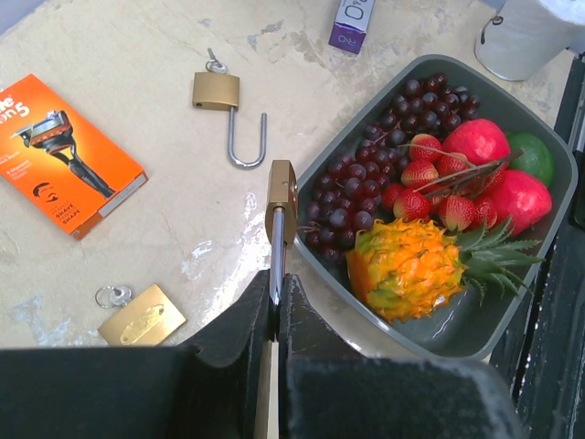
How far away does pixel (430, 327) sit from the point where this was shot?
397 mm
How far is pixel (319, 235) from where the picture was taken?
372 mm
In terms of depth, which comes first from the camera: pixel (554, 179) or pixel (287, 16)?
pixel (554, 179)
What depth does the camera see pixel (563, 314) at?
433 mm
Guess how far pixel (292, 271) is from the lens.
397 mm
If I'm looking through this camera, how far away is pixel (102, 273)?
362 mm
